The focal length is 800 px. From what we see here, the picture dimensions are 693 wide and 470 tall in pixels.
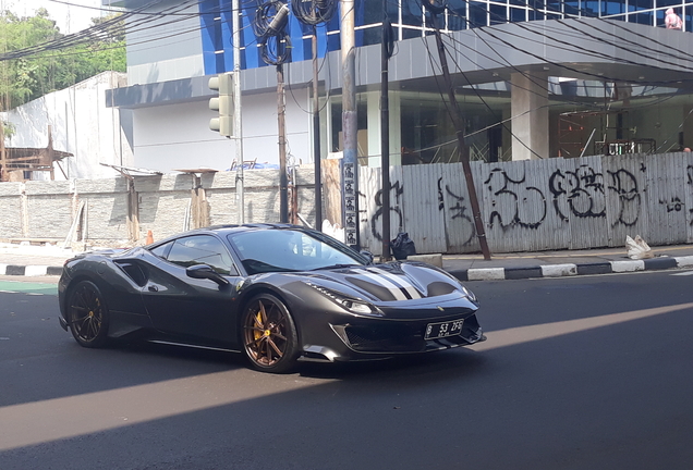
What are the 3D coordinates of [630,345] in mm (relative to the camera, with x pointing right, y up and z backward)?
(2560, -997, -7207)

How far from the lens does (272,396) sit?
5.80 m

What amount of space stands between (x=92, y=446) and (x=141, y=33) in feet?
109

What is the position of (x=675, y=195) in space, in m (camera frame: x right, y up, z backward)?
(7.32, 0.89, -17.80)

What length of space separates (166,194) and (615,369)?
56.4 feet

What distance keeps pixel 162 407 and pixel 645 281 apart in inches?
353

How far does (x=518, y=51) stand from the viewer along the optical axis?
23.3 m

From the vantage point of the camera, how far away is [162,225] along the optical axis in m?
22.0

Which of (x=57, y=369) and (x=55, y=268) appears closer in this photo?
(x=57, y=369)

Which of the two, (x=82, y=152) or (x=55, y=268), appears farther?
(x=82, y=152)

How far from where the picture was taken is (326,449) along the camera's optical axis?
4.50m

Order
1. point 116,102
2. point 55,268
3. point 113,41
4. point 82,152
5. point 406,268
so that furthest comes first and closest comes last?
point 113,41
point 82,152
point 116,102
point 55,268
point 406,268

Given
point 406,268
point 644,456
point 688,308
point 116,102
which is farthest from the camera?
point 116,102

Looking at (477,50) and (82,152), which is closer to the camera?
(477,50)

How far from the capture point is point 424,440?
460 cm

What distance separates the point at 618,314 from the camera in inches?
355

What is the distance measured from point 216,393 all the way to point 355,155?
9621 millimetres

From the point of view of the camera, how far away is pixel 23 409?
5758 mm

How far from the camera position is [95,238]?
77.7 feet

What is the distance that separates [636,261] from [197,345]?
10027 millimetres

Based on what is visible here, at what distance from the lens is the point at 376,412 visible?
5.21 m

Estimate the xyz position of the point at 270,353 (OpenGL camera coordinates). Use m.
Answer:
(-0.61, -0.96, -6.46)

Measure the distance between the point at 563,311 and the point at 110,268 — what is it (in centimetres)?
519
